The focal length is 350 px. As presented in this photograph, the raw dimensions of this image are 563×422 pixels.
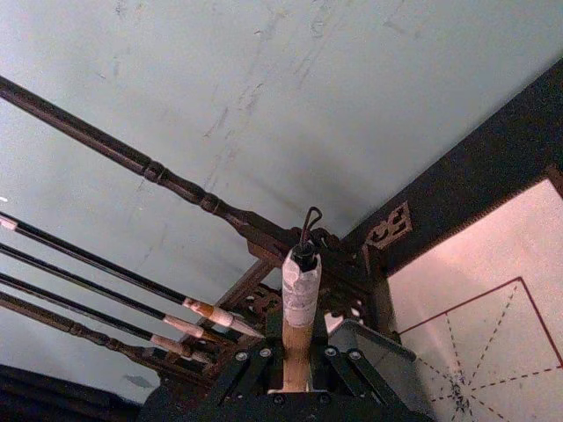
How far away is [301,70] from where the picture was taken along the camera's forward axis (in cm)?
27.9

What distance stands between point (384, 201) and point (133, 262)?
0.351m

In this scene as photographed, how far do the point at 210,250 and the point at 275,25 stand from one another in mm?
282

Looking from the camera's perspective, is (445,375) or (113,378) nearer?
(445,375)

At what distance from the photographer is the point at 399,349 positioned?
21.9 cm

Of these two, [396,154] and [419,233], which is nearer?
[419,233]

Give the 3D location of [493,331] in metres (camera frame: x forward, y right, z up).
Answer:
(0.192, 0.120, -0.068)

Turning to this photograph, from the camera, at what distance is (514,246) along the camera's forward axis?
20.5cm

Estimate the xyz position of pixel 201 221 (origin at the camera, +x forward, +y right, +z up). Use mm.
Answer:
(414, -93, -13)

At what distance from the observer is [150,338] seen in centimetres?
33.5

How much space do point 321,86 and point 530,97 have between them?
15.6 centimetres

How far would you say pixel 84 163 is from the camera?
37.1cm

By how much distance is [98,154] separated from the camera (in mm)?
360

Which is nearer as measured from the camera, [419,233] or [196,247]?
[419,233]

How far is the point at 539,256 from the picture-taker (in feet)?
0.621

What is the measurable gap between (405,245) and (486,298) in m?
0.093

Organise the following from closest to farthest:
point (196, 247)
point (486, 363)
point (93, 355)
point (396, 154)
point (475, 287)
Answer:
point (486, 363) < point (475, 287) < point (396, 154) < point (196, 247) < point (93, 355)

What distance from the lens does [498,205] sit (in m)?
0.228

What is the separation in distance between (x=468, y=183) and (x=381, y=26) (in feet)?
0.441

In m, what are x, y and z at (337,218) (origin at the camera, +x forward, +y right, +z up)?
(0.385, 0.064, -0.008)

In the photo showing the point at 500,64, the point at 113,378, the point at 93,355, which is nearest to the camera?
the point at 500,64

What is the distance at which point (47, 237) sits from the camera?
0.256 m

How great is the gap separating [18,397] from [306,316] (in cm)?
101.4
